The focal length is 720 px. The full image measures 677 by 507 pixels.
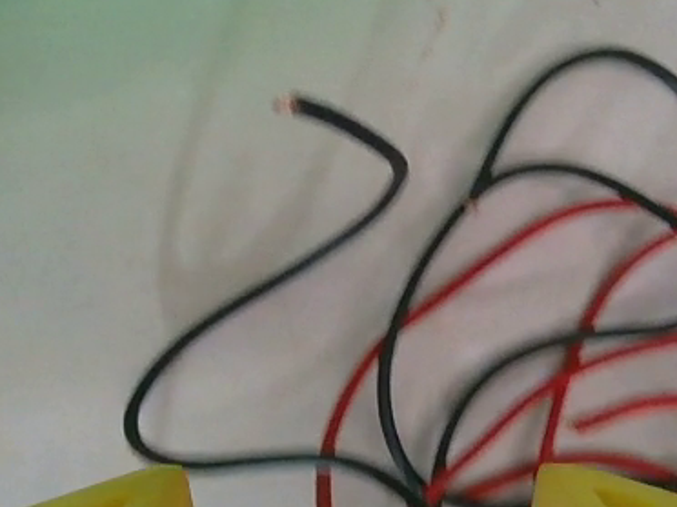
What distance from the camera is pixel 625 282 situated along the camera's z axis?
185mm

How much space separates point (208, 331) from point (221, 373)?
1.0cm

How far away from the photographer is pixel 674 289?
0.186 meters

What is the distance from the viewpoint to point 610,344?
0.603 ft

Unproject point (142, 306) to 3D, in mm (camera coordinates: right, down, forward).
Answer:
(-46, 12, 171)

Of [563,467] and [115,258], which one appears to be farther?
[115,258]

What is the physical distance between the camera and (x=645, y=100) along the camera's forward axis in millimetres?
188

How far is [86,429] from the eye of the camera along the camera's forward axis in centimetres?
16.8

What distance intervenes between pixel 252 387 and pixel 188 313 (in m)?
0.023

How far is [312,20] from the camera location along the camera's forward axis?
0.179 m

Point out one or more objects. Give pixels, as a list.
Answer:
- free-ended black wire [350, 129]

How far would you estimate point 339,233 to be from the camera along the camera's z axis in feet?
0.580

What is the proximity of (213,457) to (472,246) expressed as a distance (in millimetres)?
81

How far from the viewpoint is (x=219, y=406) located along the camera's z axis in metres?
0.172

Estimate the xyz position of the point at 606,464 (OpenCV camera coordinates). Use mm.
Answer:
(68, 53, 181)

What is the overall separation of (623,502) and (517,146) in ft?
0.391

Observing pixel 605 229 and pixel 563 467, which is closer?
pixel 563 467
